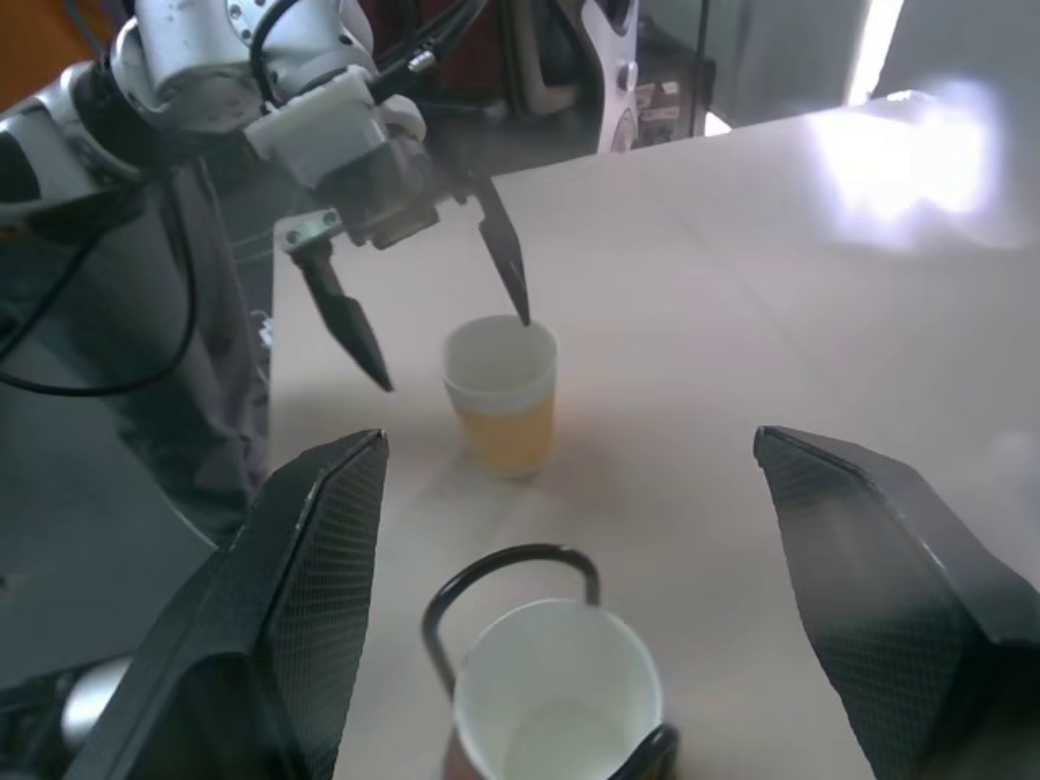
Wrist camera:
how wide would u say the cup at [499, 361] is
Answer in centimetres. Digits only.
5.6
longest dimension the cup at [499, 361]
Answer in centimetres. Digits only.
9.9
